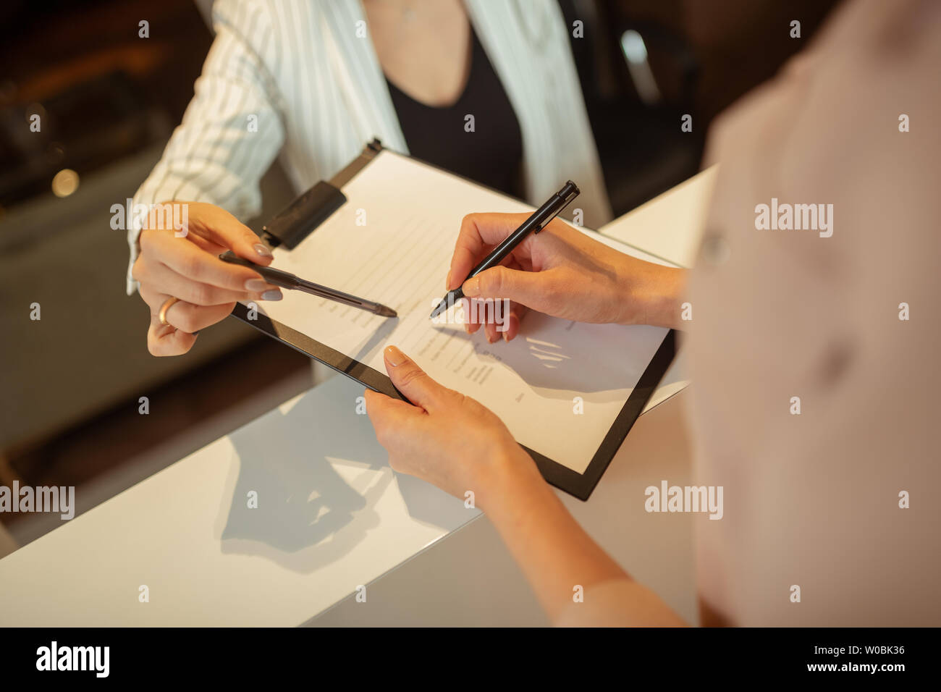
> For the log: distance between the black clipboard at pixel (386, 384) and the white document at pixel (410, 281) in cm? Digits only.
9.7
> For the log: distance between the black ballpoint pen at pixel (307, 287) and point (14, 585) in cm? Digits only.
28.7
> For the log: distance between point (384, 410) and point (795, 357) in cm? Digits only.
26.7
